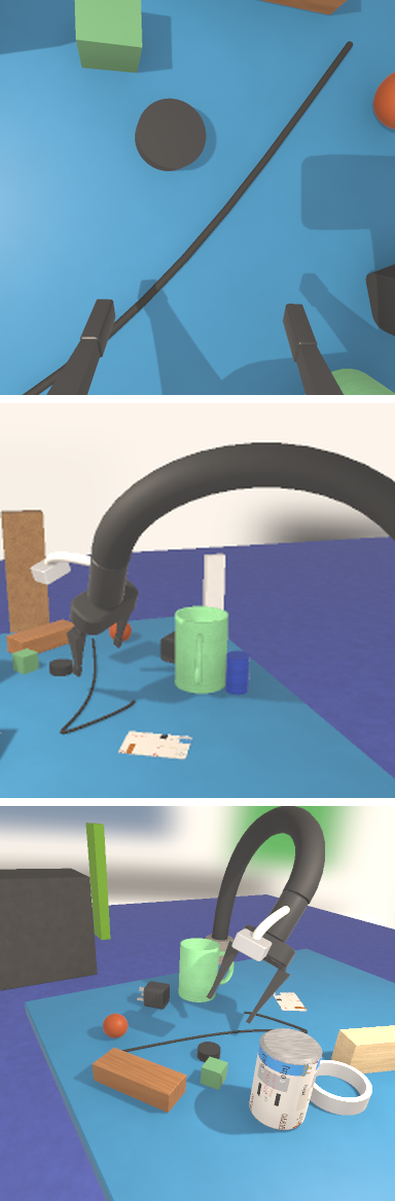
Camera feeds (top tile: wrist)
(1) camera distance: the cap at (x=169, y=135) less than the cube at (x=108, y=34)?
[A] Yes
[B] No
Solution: [B]
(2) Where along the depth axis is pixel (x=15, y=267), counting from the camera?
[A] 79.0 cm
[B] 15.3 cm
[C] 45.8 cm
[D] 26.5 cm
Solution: [B]
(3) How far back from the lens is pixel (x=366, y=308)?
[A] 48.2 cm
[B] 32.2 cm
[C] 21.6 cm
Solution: [C]
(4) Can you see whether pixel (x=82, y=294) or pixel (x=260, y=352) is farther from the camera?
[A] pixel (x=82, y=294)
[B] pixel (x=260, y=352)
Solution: [B]
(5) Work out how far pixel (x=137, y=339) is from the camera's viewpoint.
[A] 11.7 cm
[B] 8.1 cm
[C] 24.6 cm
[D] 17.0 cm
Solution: [D]
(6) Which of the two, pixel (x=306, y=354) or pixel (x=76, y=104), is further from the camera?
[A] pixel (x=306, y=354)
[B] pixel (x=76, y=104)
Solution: [B]
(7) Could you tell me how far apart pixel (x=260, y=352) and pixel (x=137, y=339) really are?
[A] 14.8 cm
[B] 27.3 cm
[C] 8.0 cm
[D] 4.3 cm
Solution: [C]
